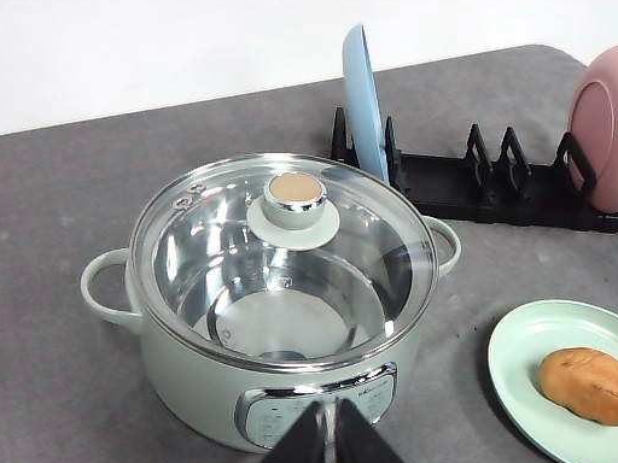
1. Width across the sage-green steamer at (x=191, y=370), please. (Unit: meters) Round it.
0.25 m
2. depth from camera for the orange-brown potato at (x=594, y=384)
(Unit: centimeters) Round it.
49 cm
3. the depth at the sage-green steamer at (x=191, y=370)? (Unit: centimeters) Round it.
38 cm
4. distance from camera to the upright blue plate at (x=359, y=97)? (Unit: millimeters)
571 mm
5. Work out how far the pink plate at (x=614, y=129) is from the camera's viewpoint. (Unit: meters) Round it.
0.61 m
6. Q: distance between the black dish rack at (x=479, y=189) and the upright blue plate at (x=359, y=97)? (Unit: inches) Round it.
9 in
